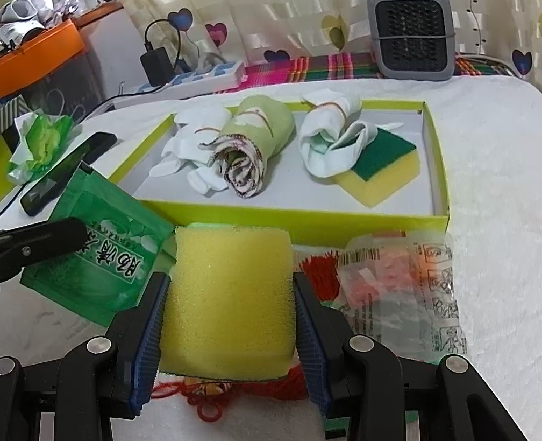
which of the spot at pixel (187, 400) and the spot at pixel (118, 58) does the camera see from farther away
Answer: the spot at pixel (118, 58)
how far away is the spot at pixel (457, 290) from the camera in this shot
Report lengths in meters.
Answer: approximately 0.172 m
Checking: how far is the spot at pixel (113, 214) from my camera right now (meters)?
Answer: approximately 0.175 m
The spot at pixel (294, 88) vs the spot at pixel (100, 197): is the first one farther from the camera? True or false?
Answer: true
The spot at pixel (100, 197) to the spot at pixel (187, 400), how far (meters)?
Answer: approximately 0.124 m
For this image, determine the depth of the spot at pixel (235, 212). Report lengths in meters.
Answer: approximately 0.215 m
